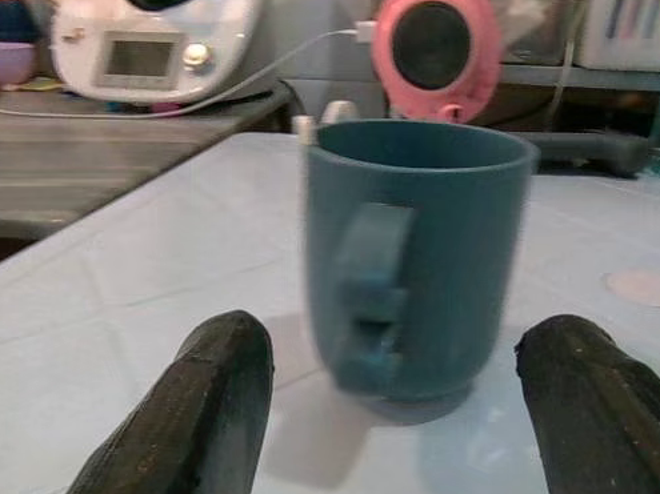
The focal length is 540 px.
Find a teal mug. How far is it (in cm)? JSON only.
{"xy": [411, 225], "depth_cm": 17.3}
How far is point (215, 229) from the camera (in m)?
0.387
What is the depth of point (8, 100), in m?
0.821
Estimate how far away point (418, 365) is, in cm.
19.8
